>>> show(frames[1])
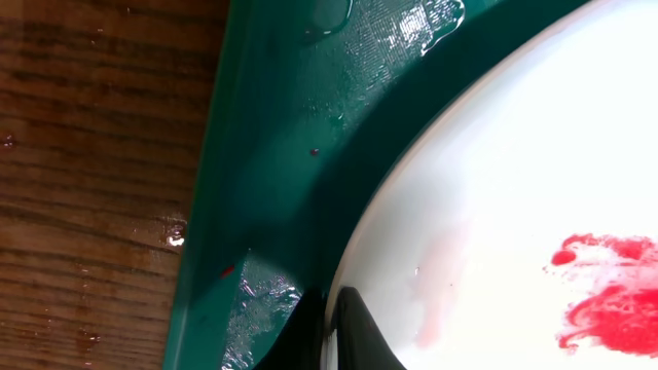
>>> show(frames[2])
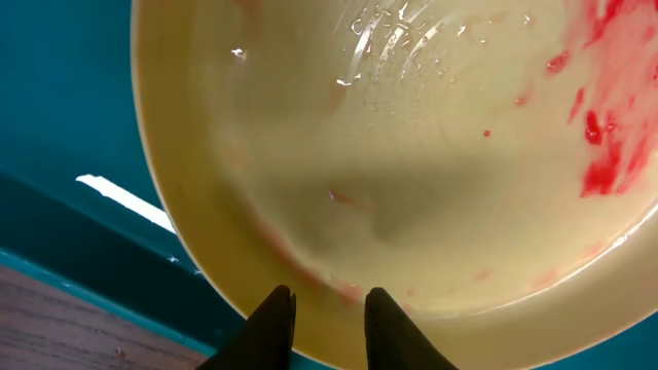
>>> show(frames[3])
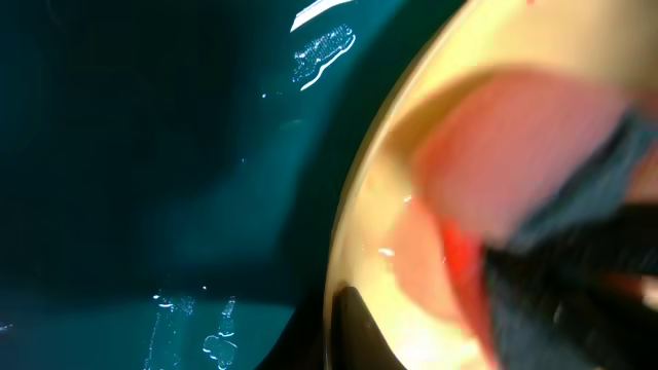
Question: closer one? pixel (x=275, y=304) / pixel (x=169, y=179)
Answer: pixel (x=169, y=179)

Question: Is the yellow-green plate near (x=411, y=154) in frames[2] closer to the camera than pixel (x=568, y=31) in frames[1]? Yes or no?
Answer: no

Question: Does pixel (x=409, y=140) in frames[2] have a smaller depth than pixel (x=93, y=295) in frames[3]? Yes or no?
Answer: no

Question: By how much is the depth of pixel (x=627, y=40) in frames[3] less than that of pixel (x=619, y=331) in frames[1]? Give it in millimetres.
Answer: 20 millimetres

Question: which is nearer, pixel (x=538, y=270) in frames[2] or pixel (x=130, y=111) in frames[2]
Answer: pixel (x=130, y=111) in frames[2]

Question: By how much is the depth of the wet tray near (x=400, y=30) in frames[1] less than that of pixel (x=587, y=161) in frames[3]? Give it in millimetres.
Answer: 25 millimetres

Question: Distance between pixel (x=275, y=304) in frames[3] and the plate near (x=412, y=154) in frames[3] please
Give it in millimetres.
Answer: 58 millimetres

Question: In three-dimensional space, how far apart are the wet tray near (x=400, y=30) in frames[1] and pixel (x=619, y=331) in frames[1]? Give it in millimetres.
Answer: 125 millimetres

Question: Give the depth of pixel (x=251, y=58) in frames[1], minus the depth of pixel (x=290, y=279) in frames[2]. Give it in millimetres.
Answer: -42 millimetres

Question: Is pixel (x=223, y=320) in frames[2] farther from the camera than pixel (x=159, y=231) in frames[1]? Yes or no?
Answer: yes

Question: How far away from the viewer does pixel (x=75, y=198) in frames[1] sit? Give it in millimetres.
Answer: 84 millimetres

